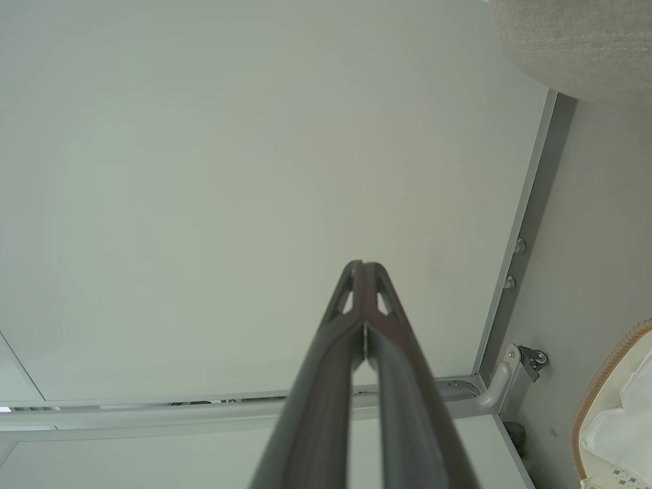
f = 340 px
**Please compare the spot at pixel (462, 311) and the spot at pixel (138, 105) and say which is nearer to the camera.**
The spot at pixel (138, 105)

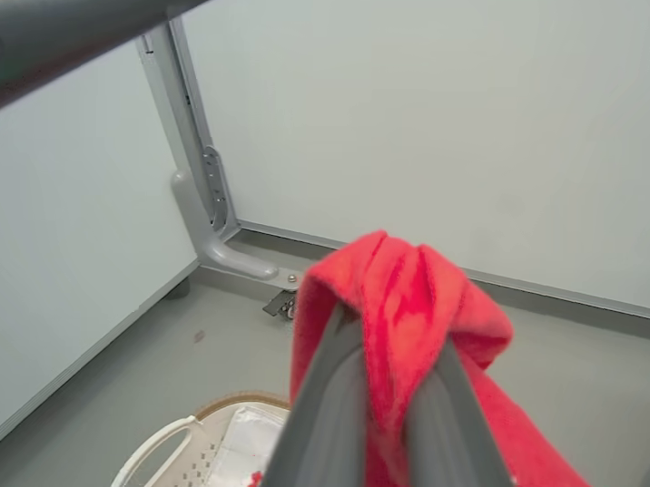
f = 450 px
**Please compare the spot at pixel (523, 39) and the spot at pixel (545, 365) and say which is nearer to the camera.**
The spot at pixel (523, 39)

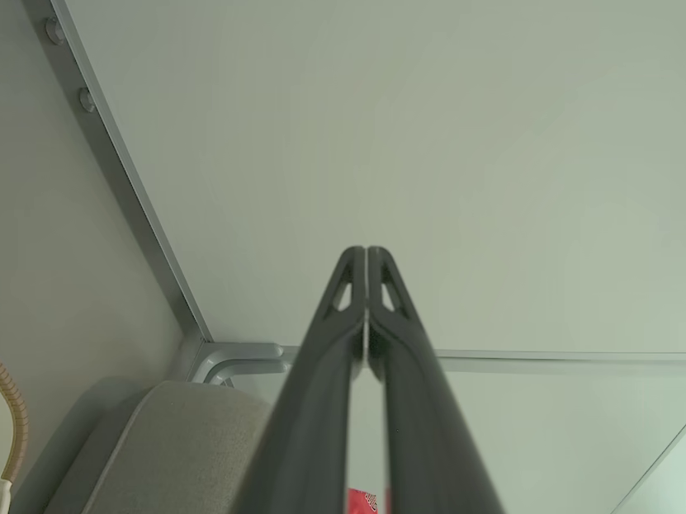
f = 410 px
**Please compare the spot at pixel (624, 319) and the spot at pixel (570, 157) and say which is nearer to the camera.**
The spot at pixel (570, 157)

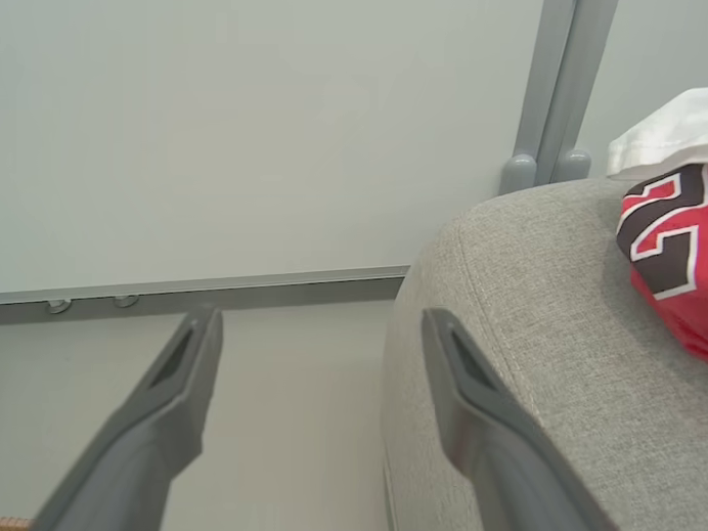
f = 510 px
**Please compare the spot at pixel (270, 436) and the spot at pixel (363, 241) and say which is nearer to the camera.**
The spot at pixel (270, 436)

